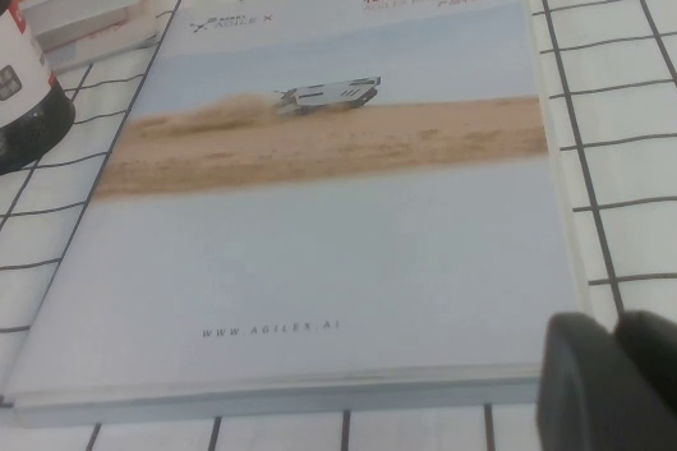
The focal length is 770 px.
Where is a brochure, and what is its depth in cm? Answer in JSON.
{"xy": [330, 201], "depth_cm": 34.4}
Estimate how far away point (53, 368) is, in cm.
31.0
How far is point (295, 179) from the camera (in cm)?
36.1
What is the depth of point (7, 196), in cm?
42.5
